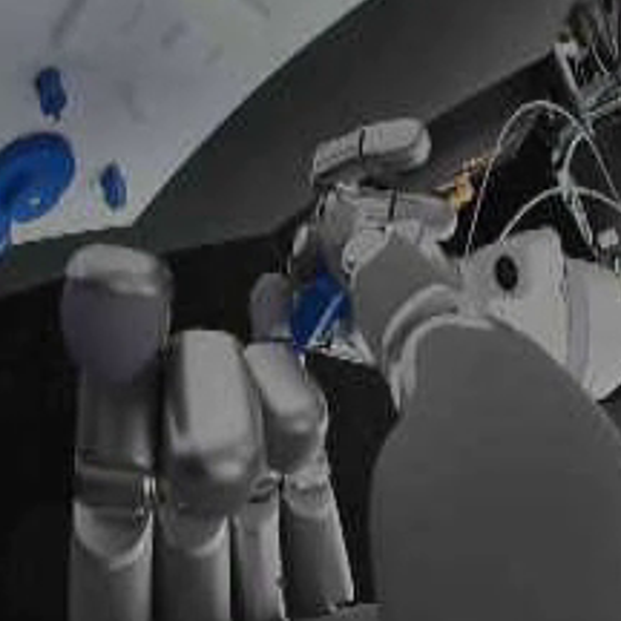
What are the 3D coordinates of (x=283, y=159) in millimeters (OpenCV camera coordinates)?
(-36, -155, 486)

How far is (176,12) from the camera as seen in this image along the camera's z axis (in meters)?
0.178

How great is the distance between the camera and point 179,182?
1.254ft

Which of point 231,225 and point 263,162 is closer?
point 263,162

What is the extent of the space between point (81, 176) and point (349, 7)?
21.4cm

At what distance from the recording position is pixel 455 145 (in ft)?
4.441

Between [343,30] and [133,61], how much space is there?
0.164m

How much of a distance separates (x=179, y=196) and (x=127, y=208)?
7.3 cm

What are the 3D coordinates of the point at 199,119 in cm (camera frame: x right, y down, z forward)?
(-8.9, -12.3, 29.4)

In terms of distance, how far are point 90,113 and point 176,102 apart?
0.063 metres

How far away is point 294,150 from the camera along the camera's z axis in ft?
1.574

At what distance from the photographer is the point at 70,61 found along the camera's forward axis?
165mm

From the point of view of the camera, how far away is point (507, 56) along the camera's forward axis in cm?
47.5

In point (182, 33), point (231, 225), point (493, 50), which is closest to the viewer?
point (182, 33)

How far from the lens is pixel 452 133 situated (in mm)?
1323

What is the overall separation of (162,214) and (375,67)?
0.852 feet

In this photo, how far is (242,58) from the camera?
0.825 ft

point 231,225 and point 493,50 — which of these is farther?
point 231,225

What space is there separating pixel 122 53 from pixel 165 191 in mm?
205

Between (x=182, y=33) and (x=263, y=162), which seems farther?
(x=263, y=162)

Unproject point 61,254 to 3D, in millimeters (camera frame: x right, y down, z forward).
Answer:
(-246, -52, 343)

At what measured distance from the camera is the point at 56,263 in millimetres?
348

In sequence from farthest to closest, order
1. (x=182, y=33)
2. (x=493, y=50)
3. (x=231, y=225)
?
(x=231, y=225)
(x=493, y=50)
(x=182, y=33)
